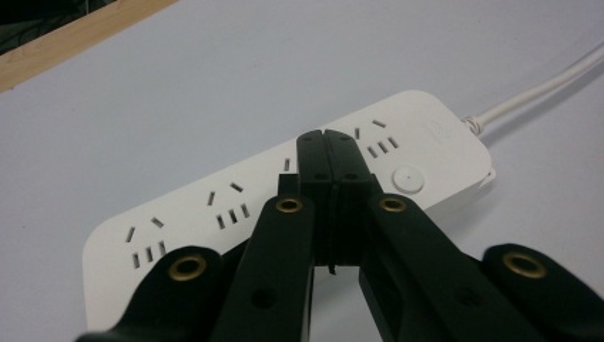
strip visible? yes
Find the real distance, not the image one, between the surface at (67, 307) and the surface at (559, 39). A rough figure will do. 0.38 meters
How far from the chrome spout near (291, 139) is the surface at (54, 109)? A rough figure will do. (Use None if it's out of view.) None
